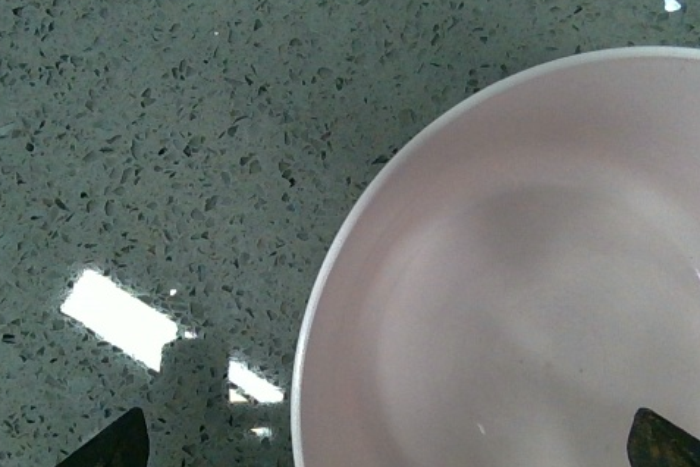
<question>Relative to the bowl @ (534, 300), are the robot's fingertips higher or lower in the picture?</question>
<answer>lower</answer>
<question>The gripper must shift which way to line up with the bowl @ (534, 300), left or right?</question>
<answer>right</answer>
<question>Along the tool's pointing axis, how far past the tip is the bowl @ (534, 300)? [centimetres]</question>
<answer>4.2 centimetres</answer>
